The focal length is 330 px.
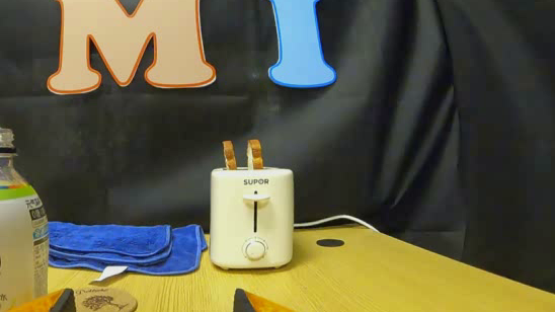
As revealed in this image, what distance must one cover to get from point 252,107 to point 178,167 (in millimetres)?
223

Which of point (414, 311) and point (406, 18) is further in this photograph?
point (406, 18)

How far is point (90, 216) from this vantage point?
612mm

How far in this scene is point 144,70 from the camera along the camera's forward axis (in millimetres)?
641

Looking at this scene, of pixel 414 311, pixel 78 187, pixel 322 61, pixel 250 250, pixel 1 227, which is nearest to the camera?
pixel 1 227

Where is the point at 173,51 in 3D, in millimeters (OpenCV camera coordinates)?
(-217, -266, 657)

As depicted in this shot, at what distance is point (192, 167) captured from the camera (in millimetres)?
682

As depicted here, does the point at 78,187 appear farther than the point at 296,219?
No

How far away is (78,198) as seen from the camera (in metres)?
0.595

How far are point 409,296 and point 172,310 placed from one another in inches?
12.12

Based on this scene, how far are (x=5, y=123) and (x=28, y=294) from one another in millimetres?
601

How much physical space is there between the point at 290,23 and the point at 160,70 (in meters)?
0.333

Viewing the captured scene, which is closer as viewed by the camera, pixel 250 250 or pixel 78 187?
pixel 250 250

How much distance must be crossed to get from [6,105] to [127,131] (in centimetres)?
29.0

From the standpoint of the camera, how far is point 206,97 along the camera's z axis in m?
0.684

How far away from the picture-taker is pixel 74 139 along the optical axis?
0.586 meters

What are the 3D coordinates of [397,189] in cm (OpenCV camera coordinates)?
(31.3, 9.3, 78.9)

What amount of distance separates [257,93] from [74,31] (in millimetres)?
452

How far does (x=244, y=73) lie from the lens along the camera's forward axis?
707mm

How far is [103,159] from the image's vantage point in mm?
621

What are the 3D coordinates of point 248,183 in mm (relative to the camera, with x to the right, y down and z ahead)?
(-42, 46, 474)

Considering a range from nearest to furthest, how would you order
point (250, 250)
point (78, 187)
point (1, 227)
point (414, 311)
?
1. point (1, 227)
2. point (414, 311)
3. point (250, 250)
4. point (78, 187)

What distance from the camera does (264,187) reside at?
478 mm
